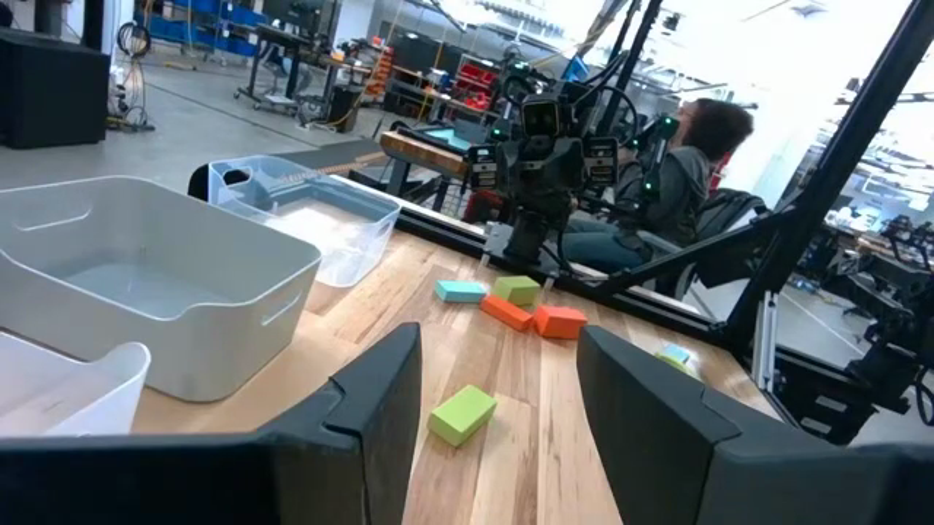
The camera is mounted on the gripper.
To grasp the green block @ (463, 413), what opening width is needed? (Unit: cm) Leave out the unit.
3.2

